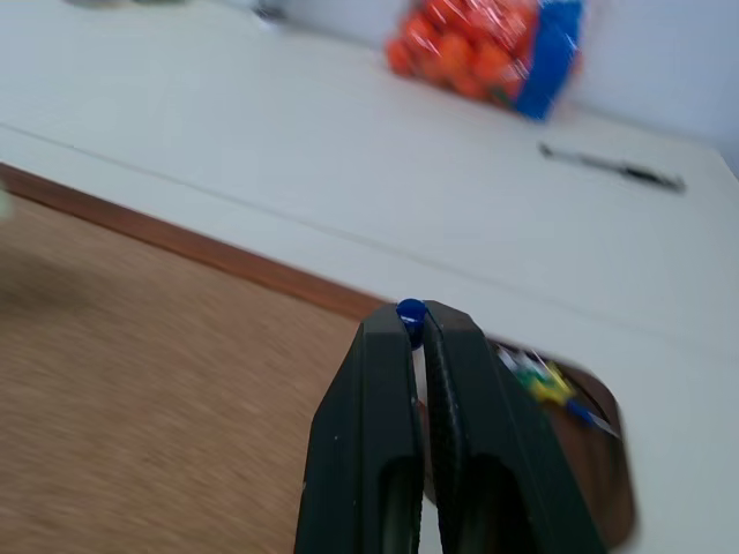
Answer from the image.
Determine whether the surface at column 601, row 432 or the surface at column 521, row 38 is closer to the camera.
the surface at column 601, row 432
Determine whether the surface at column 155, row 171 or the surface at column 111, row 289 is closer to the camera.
the surface at column 111, row 289
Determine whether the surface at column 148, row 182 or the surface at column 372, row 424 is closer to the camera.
the surface at column 372, row 424
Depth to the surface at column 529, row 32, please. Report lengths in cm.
46.6 cm
